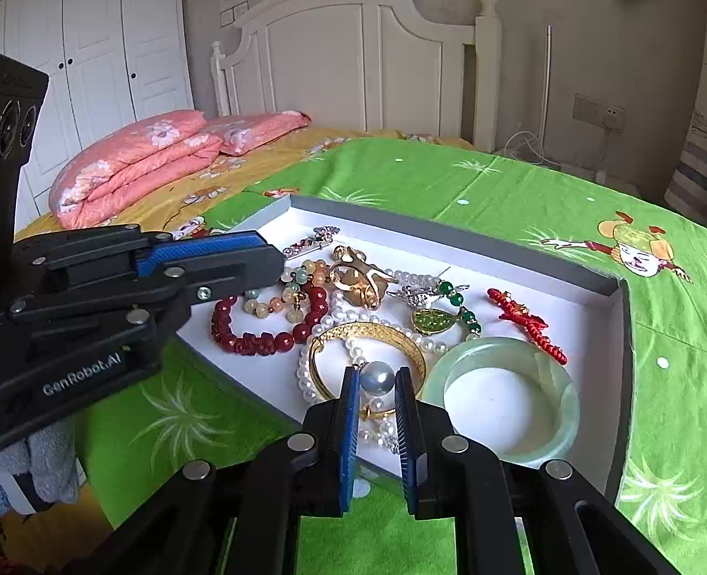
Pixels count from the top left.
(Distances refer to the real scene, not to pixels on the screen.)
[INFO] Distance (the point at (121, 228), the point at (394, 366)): 15.8 cm
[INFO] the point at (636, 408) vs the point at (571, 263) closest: the point at (636, 408)
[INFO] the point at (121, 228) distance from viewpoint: 13.0 cm
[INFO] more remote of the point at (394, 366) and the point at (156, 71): the point at (156, 71)
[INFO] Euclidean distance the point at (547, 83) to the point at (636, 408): 102.0 cm
